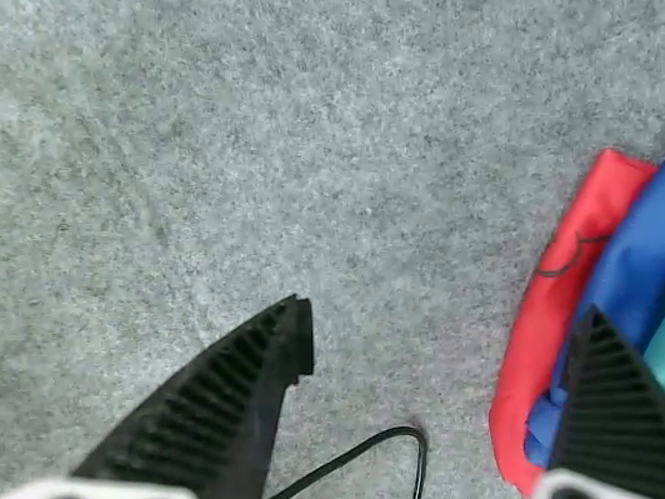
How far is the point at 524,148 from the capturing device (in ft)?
0.712

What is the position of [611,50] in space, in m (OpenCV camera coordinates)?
(0.104, -0.074, 0.209)

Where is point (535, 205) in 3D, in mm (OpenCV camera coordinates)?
(81, -17, 224)

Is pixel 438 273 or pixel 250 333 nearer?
pixel 250 333

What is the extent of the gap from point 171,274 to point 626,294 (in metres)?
0.175

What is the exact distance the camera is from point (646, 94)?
0.690ft

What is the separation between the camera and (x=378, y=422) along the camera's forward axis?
255mm

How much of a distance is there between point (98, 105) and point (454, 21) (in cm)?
13.5

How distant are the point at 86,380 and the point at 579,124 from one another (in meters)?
0.229

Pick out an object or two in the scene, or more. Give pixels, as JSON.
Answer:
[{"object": "black cable", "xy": [349, 455]}]

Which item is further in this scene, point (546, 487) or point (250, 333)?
point (250, 333)

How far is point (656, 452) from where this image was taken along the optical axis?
0.085 m

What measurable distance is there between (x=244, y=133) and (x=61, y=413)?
151 millimetres

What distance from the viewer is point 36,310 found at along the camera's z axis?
0.241 meters

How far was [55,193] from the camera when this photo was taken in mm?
225

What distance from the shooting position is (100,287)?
0.779 feet

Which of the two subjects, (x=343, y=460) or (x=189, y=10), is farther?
(x=343, y=460)

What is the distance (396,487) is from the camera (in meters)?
0.265
